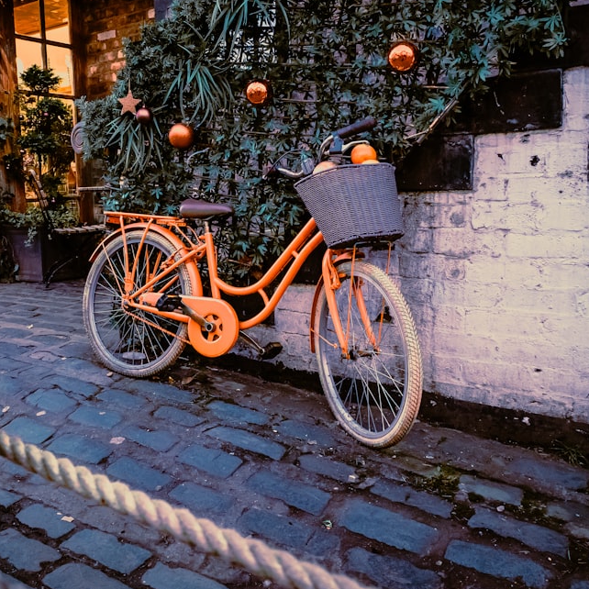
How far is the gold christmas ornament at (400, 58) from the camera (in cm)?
262.5
